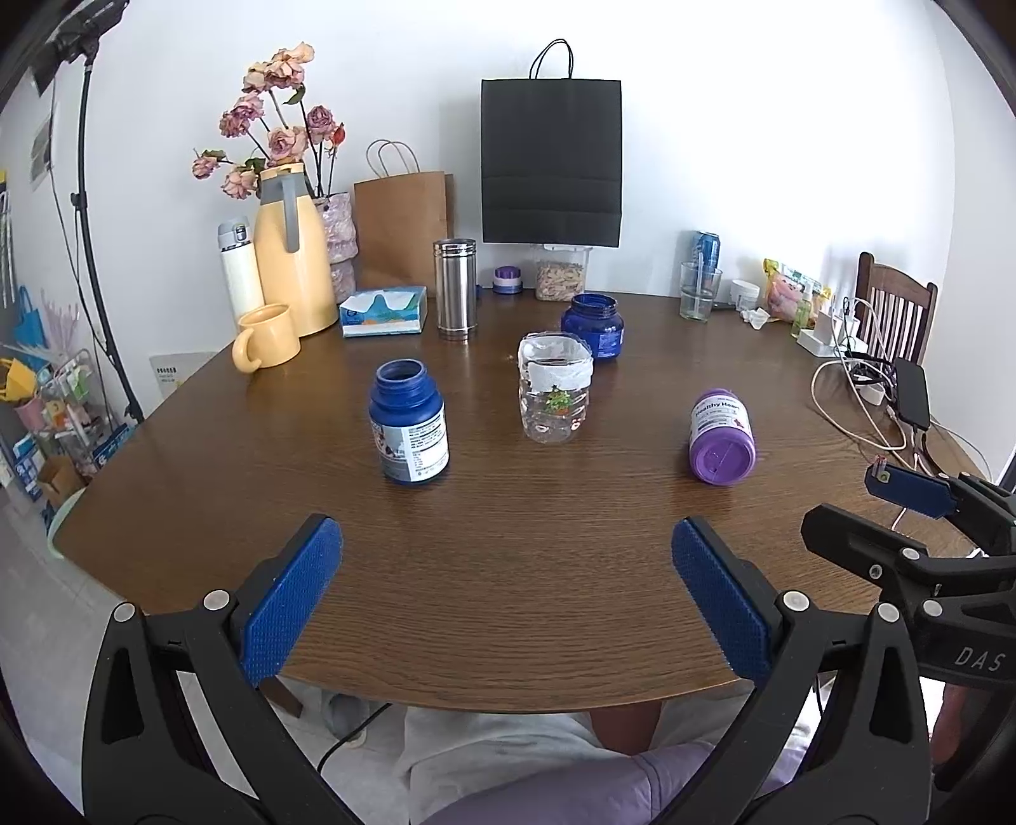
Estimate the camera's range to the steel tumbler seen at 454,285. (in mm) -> About 545mm
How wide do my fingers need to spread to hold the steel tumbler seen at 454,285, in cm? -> About 5.9cm
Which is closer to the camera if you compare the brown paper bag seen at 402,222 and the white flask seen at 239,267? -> The white flask
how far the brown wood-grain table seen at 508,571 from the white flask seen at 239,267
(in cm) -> About 59.2cm
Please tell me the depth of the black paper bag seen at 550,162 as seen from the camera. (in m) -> About 0.580m
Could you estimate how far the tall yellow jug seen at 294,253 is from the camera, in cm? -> About 53.6cm
